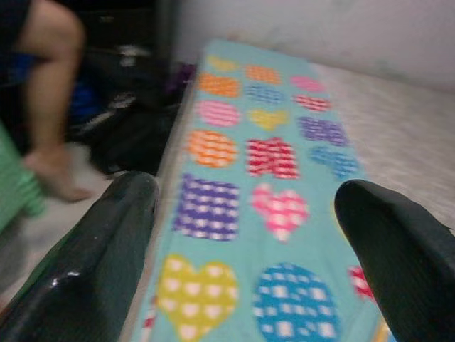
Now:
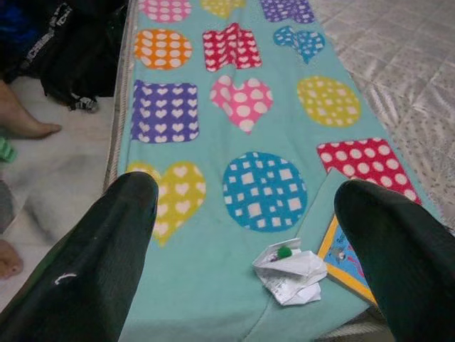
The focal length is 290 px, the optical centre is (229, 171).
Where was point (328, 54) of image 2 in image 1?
[360, 177]
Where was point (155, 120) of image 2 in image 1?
[197, 213]
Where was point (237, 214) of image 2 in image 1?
[267, 330]
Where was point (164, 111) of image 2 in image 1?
[208, 207]
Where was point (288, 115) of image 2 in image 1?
[322, 231]
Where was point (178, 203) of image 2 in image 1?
[208, 306]
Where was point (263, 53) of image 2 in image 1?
[301, 167]
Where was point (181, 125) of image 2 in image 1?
[221, 224]
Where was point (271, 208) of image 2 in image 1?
[303, 330]
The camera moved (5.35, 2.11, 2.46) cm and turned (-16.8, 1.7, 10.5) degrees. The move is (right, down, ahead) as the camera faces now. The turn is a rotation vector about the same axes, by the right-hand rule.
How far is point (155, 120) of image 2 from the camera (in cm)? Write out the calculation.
Match in image 1: (197, 213)
Lens distortion: small
Corrected for the turn = (197, 213) rotated by (16.8, -1.7, -10.5) degrees = (189, 134)
Disparity in x = 189 − 155 = 34 px
Pixels from centre = 189 − 229 = -40 px
Depth = (focal length × move right − pixels from centre × move ahead) / disparity = (290 × 5.35 − (-40) × 2.46) / 34 = (1551.5 − (-98.4)) / 34 = 1649.9 / 34 = 48.5 cm
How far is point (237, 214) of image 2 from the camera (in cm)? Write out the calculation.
Match in image 1: (267, 330)
Lens distortion: small
Corrected for the turn = (267, 330) rotated by (16.8, -1.7, -10.5) degrees = (273, 225)
Disparity in x = 273 − 237 = 36 px
Pixels from centre = 273 − 229 = 44 px
Depth = (focal length × move right − pixels from centre × move ahead) / disparity = (290 × 5.35 − 44 × 2.46) / 36 = (1551.5 − 108.24) / 36 = 1443.26 / 36 = 40.1 cm
